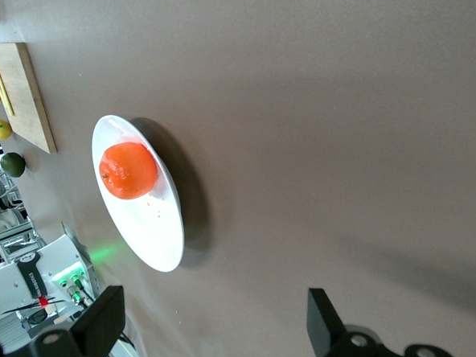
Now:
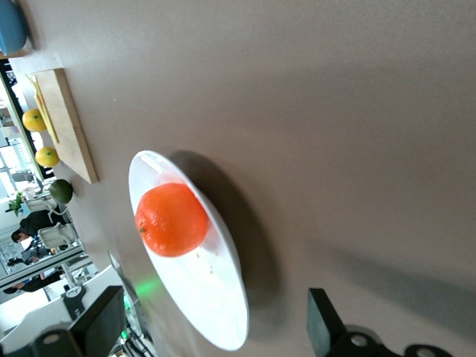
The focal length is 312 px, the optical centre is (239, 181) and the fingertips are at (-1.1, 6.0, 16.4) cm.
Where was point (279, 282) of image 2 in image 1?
[206, 214]
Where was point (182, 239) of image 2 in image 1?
[136, 184]
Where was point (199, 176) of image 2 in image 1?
[153, 138]
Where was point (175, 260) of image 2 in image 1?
[130, 203]
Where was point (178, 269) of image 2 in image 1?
[132, 216]
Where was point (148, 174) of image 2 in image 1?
[110, 136]
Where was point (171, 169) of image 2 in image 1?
[131, 130]
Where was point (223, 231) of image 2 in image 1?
[169, 179]
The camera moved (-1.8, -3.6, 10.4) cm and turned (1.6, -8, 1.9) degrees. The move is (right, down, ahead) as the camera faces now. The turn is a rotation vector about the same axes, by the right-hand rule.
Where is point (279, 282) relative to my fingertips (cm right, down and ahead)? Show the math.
Same point in image 1: (206, 214)
Lens distortion: small
With the camera's turn undone = (206, 214) rotated by (-1.6, 8, -1.9) degrees = (251, 223)
Disparity in y = 223 - 282 = -59 px
Pixels from centre = 223 - 181 = 42 px
Depth = (focal length · move down - pixels from centre · move ahead) / disparity = (312 · (-3.6) - 42 · 10.4) / (-59) = (-1123.2 - 436.8) / (-59) = -1560 / (-59) = 26.4 cm
Right of the camera = (x - centre x) · depth / focal length = (279 - 239) · 26.4 / 312 = 3.4 cm
Down from the camera = (y - centre y) · depth / focal length = (282 - 181) · 26.4 / 312 = 8.5 cm
From the fingertips = (right, down, depth) - fingertips = (3.4, 8.5, 26.4) - (-1.1, 6.0, 16.4) = (4.5, 2.5, 10.0) cm
Would closing now pinch that exact spot? no
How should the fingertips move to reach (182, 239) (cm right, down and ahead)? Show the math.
Same point in image 1: (136, 184)
Lens distortion: small
With the camera's turn undone = (136, 184) rotated by (-1.6, 8, -1.9) degrees = (183, 195)
Disparity in y = 195 - 239 = -44 px
Pixels from centre = 195 - 181 = 14 px
Depth = (focal length · move down - pixels from centre · move ahead) / disparity = (312 · (-3.6) - 14 · 10.4) / (-44) = (-1123.2 - 145.6) / (-44) = -1268.8 / (-44) = 28.8 cm
Right of the camera = (x - centre x) · depth / focal length = (182 - 239) · 28.8 / 312 = -5.3 cm
Down from the camera = (y - centre y) · depth / focal length = (239 - 181) · 28.8 / 312 = 5.4 cm
From the fingertips = (right, down, depth) - fingertips = (-5.3, 5.4, 28.8) - (-1.1, 6.0, 16.4) = (-4.2, -0.6, 12.4) cm
Would closing now pinch that exact spot? no
